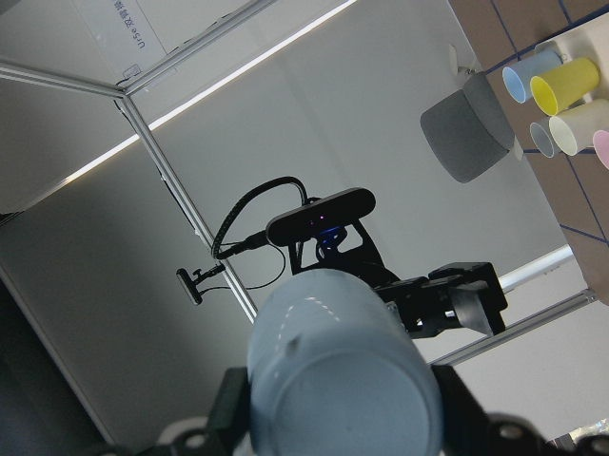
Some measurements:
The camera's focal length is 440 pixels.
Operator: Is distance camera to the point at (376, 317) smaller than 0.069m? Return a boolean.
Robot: false
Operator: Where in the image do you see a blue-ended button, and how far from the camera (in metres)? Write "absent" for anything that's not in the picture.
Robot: absent
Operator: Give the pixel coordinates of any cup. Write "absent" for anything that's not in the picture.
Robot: (333, 381)
